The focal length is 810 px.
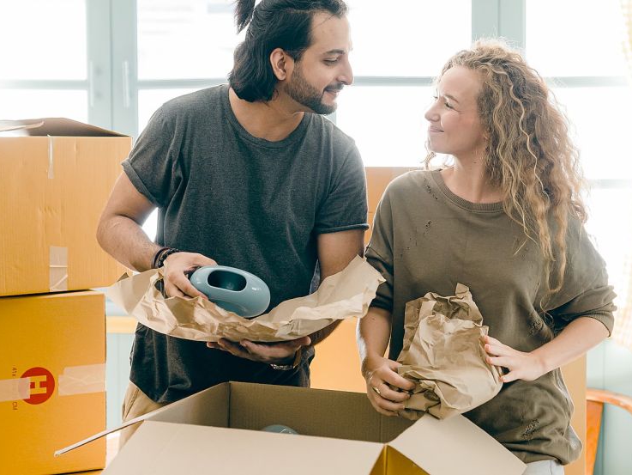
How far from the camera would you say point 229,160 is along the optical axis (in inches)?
55.7

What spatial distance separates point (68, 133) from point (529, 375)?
3.51 ft

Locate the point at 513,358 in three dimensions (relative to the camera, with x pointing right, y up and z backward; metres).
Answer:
(0.29, -0.17, -1.17)

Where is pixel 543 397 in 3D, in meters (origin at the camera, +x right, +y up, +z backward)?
(0.37, -0.26, -1.32)

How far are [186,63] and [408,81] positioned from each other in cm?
83

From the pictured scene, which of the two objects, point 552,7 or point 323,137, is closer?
point 323,137

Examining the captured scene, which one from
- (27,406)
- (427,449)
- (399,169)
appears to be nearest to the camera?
(427,449)

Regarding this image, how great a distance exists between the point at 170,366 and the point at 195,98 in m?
0.49

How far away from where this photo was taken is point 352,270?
1.25 metres

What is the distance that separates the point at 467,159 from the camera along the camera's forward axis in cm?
140

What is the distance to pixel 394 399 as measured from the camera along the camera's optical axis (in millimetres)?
1097

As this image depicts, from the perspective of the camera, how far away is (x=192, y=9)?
3001mm

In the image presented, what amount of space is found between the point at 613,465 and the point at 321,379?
143 cm

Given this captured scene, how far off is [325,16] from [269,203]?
1.10 ft

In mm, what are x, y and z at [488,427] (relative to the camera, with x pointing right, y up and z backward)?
(274, -301, -1286)

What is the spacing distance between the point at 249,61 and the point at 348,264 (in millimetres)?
398

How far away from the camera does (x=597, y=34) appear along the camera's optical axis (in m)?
2.99

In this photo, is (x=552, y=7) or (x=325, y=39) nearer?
(x=325, y=39)

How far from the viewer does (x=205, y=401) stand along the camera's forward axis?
1154 mm

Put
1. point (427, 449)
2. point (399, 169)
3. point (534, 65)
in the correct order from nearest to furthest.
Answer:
point (427, 449)
point (399, 169)
point (534, 65)

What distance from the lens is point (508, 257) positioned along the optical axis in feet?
4.33

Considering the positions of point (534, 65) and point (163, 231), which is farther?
point (534, 65)

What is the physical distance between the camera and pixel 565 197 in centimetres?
137
